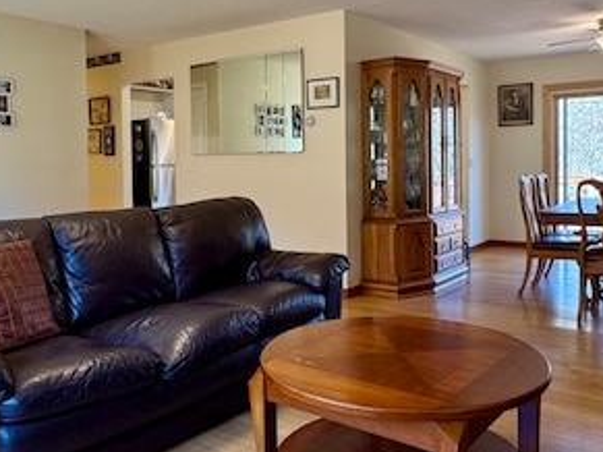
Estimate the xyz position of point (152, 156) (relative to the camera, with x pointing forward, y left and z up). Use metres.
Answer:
(7.79, 1.89, 0.87)

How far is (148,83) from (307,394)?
5.53 meters

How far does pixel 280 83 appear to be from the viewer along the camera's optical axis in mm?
5710

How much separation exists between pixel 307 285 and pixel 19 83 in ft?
11.0

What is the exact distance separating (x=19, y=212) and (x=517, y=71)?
6208 mm

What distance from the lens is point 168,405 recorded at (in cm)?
240

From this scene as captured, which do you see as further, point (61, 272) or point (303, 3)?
point (303, 3)

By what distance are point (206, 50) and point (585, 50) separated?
175 inches

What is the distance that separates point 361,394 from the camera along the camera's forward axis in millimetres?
1792

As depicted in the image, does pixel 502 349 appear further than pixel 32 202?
No

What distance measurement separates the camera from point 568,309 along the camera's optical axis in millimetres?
4986

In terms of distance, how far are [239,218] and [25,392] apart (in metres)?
1.95

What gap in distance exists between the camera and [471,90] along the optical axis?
8.03 meters

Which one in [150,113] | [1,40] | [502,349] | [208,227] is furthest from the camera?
[150,113]

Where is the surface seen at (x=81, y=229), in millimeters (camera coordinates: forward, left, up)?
(2964, 1061, -14)

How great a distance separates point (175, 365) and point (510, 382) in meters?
1.16

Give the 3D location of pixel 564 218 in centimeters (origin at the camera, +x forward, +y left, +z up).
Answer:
(532, -207, 6)

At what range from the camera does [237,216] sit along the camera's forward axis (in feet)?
12.2

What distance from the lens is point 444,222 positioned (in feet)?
20.3

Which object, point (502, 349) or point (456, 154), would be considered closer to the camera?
point (502, 349)

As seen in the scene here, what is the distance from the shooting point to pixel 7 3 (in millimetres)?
4659

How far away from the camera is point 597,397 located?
3.17 meters

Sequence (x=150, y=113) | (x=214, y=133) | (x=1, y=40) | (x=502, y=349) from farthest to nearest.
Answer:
(x=150, y=113), (x=214, y=133), (x=1, y=40), (x=502, y=349)
